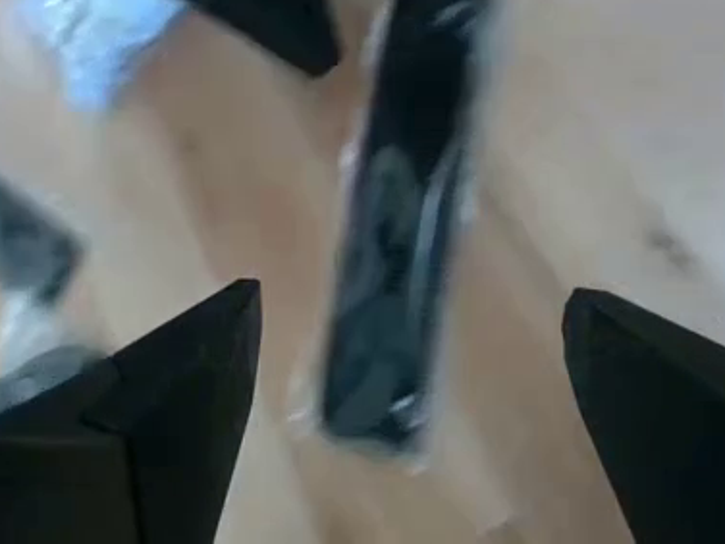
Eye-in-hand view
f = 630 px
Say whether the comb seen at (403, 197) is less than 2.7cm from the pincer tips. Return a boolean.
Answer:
False
